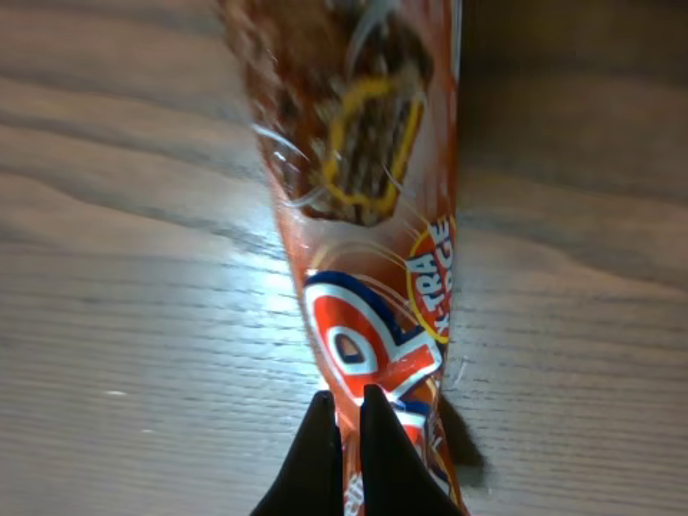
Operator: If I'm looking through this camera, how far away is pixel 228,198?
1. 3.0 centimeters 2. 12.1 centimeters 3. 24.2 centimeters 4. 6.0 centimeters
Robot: 2. 12.1 centimeters
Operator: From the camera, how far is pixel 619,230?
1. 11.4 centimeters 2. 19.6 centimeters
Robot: 1. 11.4 centimeters
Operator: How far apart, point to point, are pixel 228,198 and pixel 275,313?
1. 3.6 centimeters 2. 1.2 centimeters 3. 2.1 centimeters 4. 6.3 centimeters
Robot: 1. 3.6 centimeters
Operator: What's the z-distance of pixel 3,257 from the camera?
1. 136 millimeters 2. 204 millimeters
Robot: 1. 136 millimeters
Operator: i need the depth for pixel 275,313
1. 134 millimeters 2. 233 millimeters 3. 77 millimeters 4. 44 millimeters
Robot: 1. 134 millimeters
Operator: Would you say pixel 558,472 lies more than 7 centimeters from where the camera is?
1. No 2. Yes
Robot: 2. Yes
